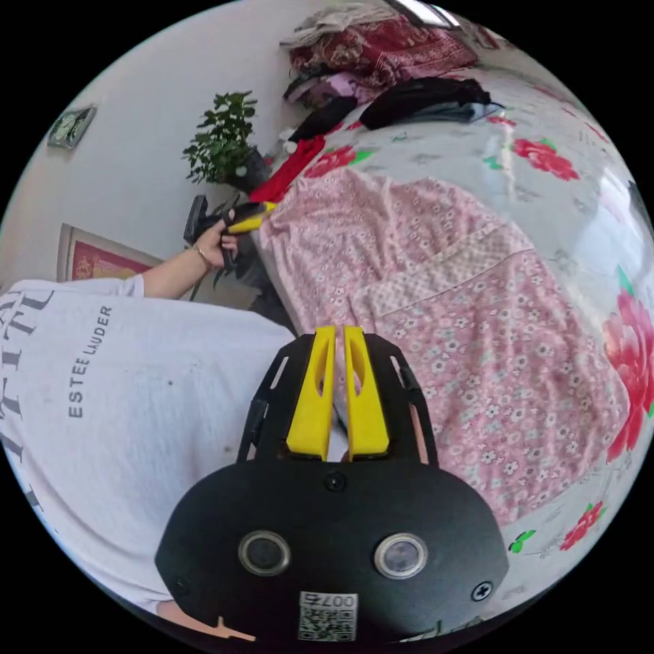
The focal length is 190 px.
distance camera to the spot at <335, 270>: 28.8cm
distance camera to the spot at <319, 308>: 28.5cm
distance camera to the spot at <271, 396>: 7.6cm
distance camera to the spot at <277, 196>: 51.6cm
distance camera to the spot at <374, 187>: 28.8cm
